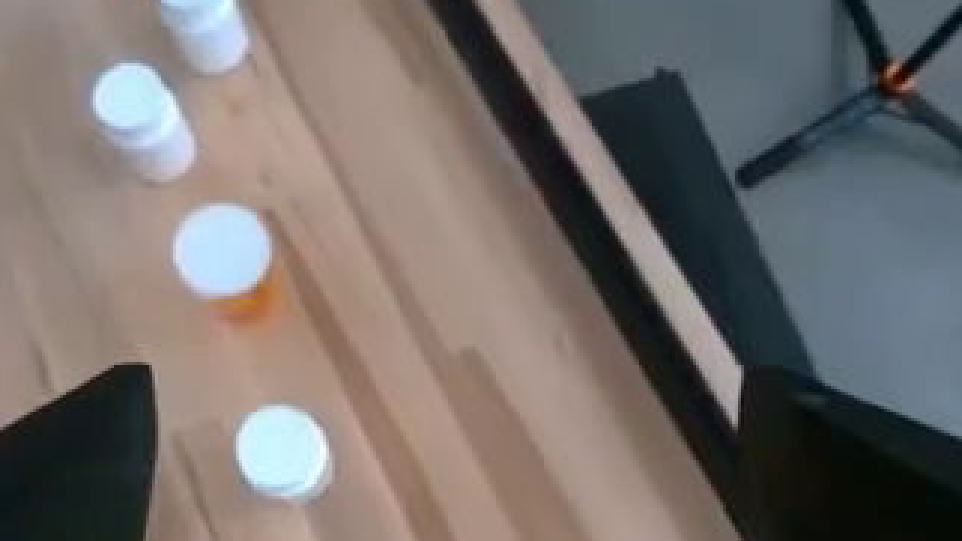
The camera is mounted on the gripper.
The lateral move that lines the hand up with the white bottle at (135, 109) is 12.5cm to the left.
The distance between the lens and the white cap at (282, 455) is 41.8cm.
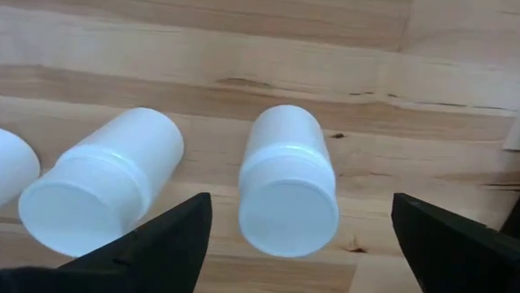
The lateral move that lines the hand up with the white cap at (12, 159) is 15.3cm to the left.
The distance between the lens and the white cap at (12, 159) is 15.4cm.
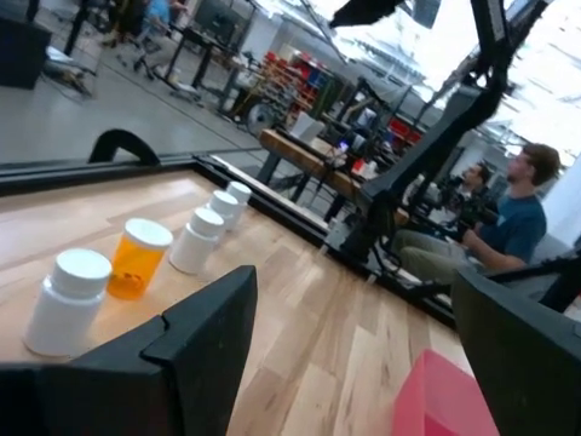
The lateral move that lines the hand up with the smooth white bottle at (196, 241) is 15.7cm to the left.
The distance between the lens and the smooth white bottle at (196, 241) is 44.6cm.
